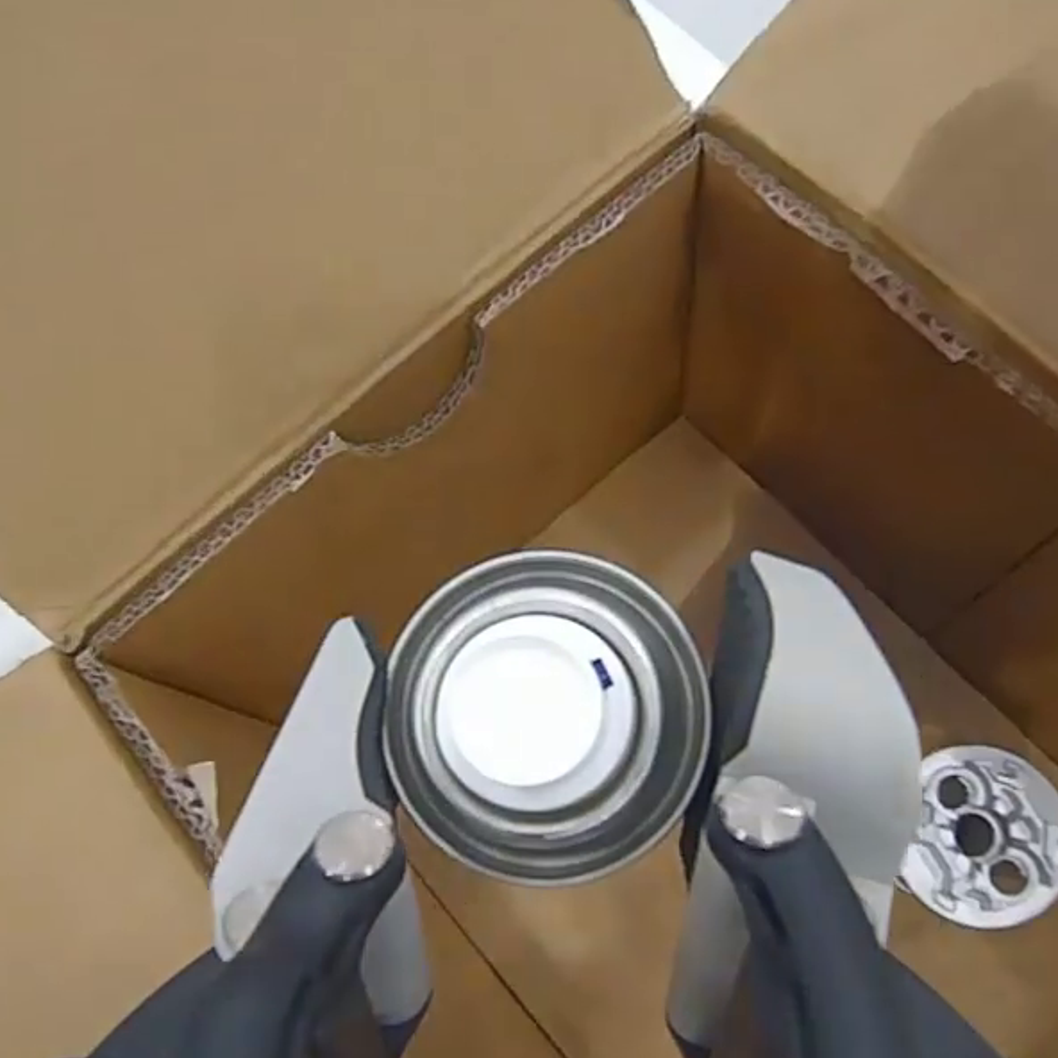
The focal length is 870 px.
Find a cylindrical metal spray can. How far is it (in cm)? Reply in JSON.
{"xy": [545, 717], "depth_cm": 10.3}
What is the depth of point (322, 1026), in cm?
7.4
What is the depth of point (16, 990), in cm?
18.3
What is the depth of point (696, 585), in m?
0.364
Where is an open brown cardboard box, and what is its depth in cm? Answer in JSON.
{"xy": [177, 179], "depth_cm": 19.7}
